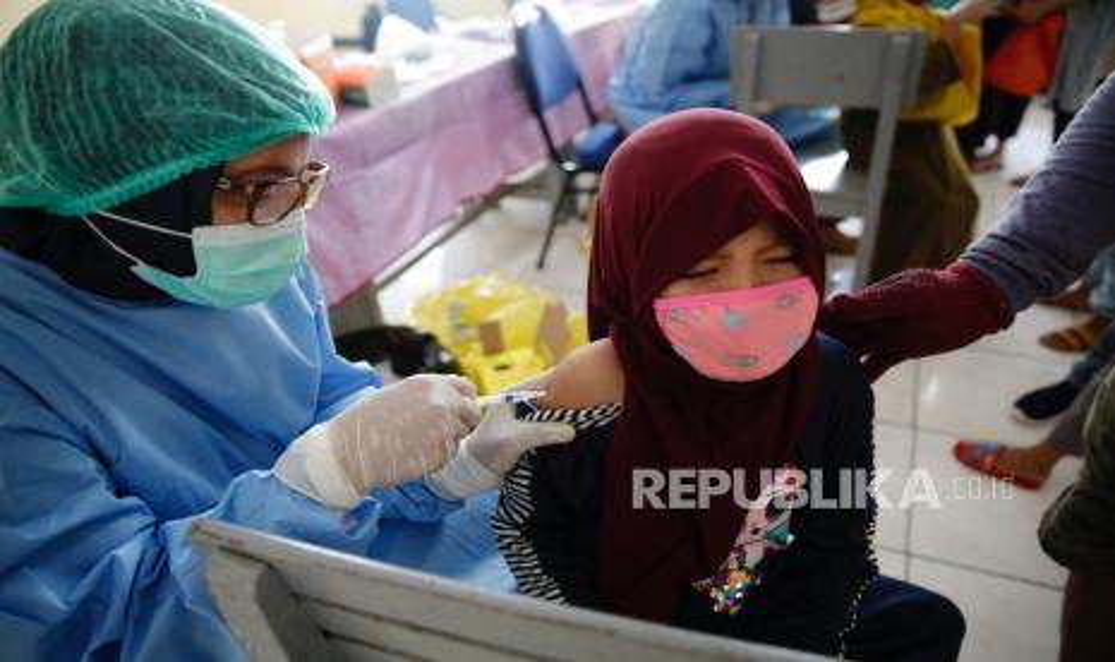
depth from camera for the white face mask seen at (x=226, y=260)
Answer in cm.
63.0 cm
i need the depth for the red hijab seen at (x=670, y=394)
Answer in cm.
60.2 cm
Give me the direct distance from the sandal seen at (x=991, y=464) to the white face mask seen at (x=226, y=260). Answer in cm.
110.0 cm
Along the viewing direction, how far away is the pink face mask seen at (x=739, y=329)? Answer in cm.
55.6 cm
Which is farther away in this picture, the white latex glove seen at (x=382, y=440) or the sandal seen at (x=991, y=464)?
the sandal
